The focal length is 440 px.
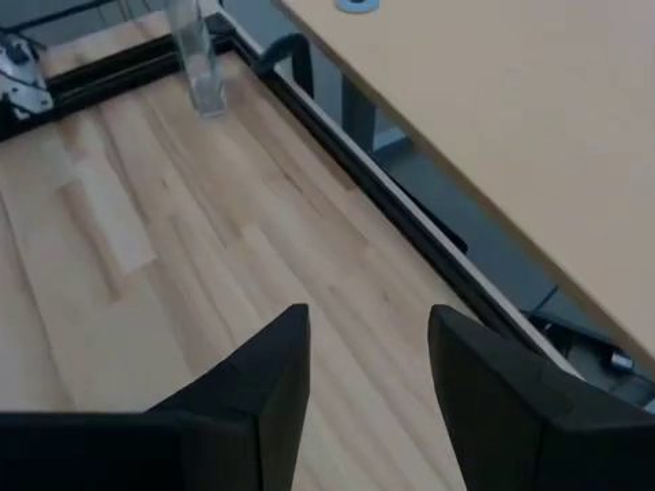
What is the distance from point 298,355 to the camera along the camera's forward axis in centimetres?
8.3

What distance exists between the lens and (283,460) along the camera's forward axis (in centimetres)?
7.6

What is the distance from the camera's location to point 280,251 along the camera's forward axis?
514mm

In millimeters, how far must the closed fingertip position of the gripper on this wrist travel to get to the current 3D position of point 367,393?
342

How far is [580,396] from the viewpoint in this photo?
0.206 feet

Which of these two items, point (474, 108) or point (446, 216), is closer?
point (446, 216)

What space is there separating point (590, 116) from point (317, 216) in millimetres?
389

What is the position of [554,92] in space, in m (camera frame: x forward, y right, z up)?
(0.613, 0.317, 0.214)

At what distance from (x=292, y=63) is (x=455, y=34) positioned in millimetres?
260

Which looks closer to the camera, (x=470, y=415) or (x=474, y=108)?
(x=470, y=415)

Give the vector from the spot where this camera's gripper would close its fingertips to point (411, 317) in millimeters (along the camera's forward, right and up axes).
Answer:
(360, 78, -57)

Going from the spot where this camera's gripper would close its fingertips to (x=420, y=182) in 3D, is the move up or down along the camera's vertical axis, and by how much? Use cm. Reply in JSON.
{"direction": "up", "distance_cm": 9.8}

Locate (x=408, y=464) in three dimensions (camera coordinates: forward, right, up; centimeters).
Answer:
(39.2, 7.3, -19.5)

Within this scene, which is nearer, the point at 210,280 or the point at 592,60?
the point at 210,280

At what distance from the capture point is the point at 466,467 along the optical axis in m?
0.084

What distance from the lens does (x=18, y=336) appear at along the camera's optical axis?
1.510ft

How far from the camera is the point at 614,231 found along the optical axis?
18.98 inches

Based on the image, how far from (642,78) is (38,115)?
0.859m

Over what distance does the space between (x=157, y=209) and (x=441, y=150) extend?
14.28 inches

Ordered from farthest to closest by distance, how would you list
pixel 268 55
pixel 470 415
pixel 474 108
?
pixel 268 55
pixel 474 108
pixel 470 415

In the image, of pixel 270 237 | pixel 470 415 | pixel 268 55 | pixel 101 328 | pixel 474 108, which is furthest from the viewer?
pixel 268 55

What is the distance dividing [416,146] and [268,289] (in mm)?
276

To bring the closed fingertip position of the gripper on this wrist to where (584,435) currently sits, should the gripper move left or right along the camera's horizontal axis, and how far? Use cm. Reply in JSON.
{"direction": "right", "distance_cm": 1.9}

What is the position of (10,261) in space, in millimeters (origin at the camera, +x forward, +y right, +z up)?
(510, -369, -18)

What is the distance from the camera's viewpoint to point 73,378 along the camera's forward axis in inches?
17.16

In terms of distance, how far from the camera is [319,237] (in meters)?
0.524

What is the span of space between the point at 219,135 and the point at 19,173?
0.267 m
